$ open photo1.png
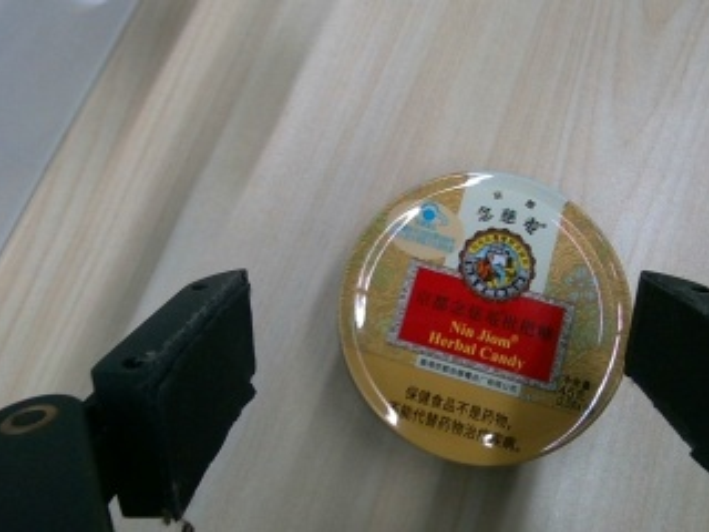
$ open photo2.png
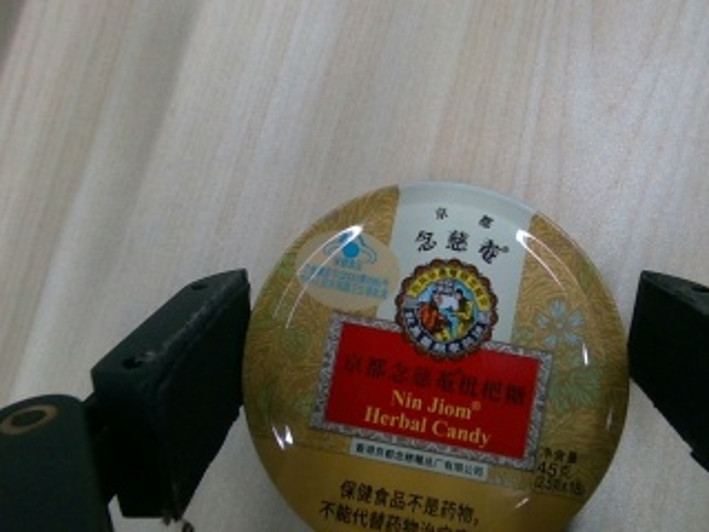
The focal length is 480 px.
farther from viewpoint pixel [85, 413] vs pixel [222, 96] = pixel [222, 96]
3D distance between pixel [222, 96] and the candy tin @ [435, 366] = 8 centimeters
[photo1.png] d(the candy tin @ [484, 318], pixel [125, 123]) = 13 centimeters
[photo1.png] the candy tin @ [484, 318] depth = 11 centimeters
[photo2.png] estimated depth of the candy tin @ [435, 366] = 9 centimeters
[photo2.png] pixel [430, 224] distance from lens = 9 centimeters
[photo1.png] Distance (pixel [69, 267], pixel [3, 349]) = 3 centimeters
